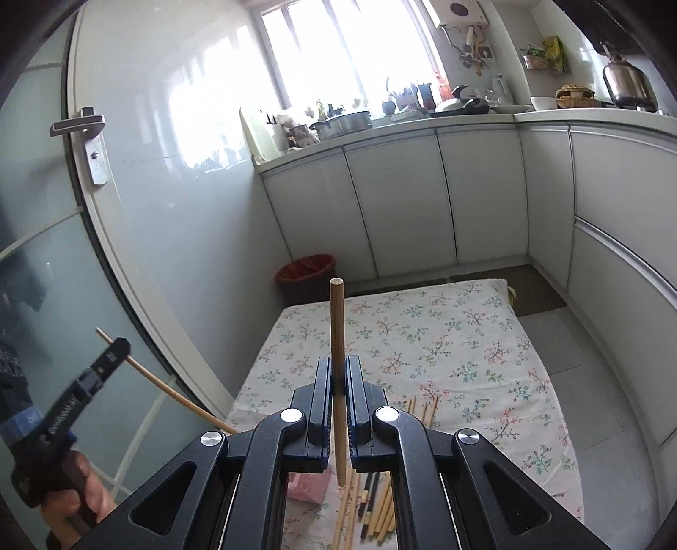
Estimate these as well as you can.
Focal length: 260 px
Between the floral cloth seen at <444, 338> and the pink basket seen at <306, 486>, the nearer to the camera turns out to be the pink basket.
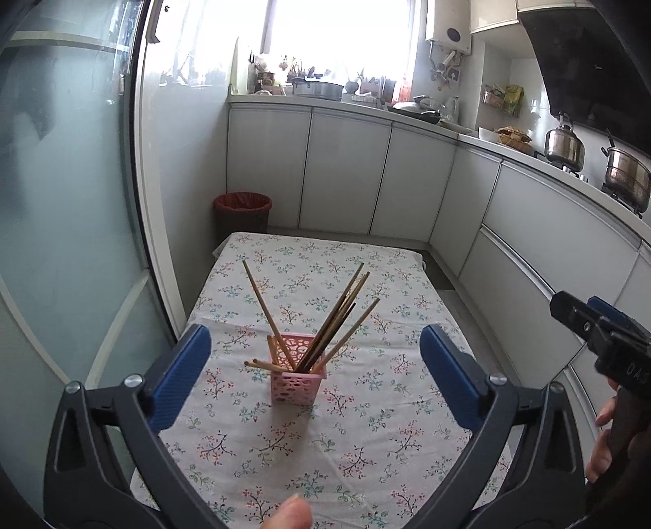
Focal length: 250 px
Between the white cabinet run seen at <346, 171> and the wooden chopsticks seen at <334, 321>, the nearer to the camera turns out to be the wooden chopsticks.
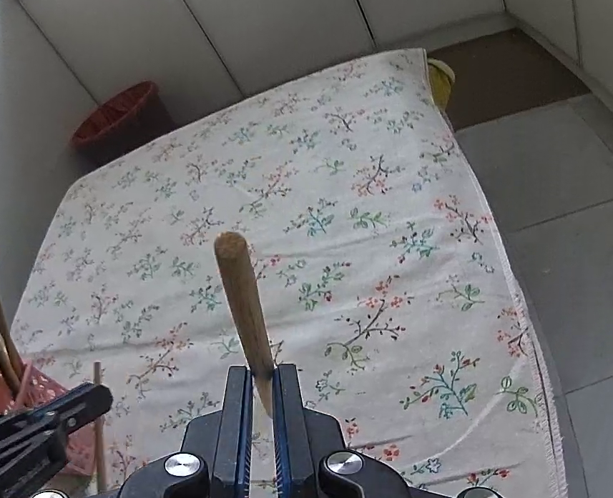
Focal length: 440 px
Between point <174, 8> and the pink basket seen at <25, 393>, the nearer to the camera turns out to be the pink basket seen at <25, 393>.
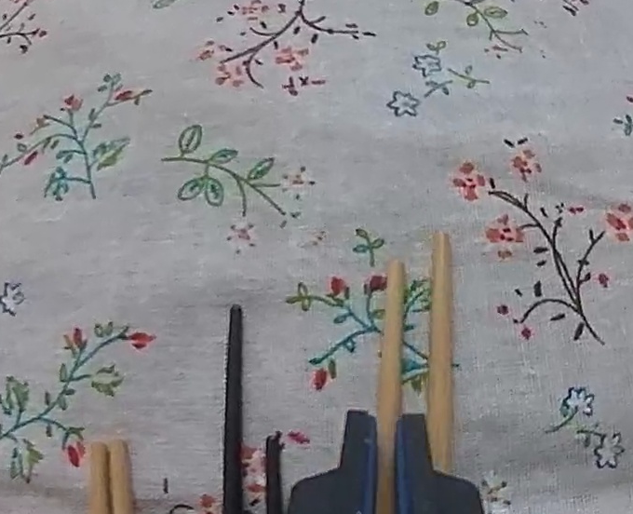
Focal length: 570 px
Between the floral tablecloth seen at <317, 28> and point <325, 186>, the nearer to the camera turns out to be point <325, 186>.
